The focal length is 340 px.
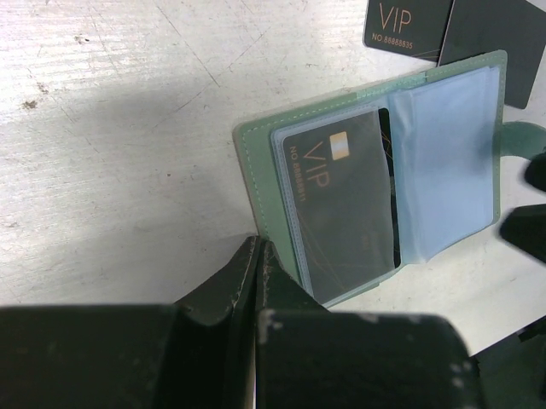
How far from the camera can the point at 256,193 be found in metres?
0.143

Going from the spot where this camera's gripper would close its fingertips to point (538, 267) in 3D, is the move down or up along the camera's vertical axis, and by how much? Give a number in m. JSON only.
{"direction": "down", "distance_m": 0.031}

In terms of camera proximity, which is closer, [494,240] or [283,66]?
[283,66]

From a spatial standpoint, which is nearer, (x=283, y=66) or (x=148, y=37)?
(x=148, y=37)

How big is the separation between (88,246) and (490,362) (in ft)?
1.044

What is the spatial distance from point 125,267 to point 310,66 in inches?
4.40

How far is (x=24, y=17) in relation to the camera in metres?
0.099

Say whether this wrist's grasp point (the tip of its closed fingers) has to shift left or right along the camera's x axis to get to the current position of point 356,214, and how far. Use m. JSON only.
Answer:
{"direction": "right", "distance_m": 0.045}

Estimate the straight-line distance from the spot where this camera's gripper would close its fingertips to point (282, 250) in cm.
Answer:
1.1

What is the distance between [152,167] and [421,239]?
0.463 feet

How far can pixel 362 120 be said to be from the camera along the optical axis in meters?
0.146

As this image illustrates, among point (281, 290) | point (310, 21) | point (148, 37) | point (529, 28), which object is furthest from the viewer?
point (529, 28)

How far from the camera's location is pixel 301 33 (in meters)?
0.136

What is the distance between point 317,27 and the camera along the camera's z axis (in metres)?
0.138

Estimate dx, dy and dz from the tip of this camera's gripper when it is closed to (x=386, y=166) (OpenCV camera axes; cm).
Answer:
(5.9, -3.7, 0.9)

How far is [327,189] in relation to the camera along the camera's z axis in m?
0.149

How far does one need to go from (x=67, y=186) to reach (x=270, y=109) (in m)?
0.081

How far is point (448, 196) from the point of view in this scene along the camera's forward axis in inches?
7.16

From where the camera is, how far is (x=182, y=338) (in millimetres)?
39

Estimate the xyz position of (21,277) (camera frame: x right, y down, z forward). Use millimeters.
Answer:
(-88, 24, 117)

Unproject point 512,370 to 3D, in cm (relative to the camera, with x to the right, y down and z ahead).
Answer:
(21.7, 14.6, 29.8)

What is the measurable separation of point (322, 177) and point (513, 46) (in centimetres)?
14.5

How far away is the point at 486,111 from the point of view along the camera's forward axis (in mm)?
179

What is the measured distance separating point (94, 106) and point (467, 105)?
17.1cm

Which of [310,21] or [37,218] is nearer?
[37,218]

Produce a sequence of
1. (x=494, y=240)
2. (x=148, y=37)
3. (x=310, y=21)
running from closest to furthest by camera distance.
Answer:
1. (x=148, y=37)
2. (x=310, y=21)
3. (x=494, y=240)

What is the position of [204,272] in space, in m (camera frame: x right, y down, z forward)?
(-0.029, 0.028, 0.146)
